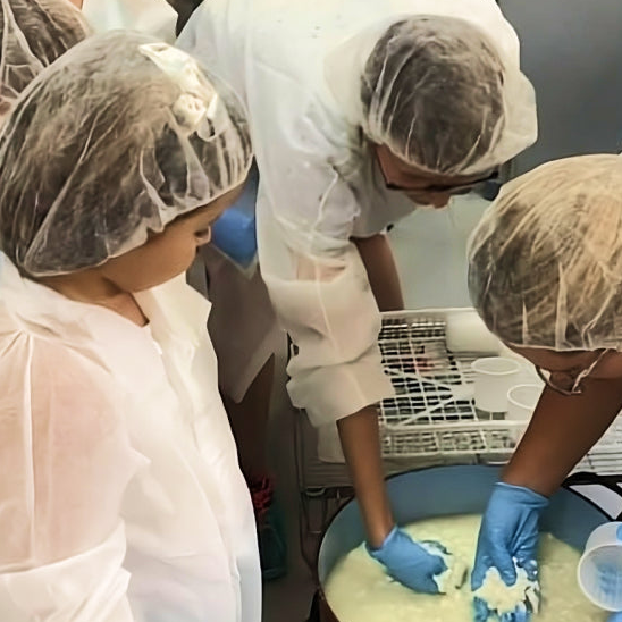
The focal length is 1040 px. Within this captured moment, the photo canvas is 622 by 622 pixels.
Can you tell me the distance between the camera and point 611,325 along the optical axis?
1.02 meters

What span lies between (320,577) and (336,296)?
344 mm

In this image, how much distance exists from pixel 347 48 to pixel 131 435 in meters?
0.60

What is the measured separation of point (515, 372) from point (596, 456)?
195 mm

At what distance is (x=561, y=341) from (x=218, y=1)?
80 cm

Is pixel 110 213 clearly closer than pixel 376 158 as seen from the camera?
Yes

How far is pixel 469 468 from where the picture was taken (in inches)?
56.1

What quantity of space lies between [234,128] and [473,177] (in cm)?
40

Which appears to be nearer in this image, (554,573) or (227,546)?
(227,546)

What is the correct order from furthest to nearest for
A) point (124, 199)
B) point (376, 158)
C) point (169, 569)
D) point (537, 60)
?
point (537, 60)
point (376, 158)
point (169, 569)
point (124, 199)

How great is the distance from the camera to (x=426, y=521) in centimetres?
146

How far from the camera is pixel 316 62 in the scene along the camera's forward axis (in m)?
1.34

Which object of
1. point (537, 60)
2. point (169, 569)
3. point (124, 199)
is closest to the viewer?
point (124, 199)

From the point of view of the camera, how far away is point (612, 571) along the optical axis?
1.21m

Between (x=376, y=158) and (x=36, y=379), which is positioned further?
(x=376, y=158)

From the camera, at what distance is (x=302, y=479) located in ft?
5.67

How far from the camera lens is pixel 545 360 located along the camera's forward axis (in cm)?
109

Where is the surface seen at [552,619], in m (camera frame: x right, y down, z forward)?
(0.30, 0.39, 1.31)

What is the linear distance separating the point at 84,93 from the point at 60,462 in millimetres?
302

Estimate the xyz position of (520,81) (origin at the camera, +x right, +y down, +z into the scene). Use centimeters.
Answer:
(25, -28, 128)

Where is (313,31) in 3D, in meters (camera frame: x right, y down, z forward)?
(0.00, -0.37, 1.40)

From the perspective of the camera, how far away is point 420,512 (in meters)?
1.46

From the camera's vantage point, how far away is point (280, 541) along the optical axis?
5.66 feet
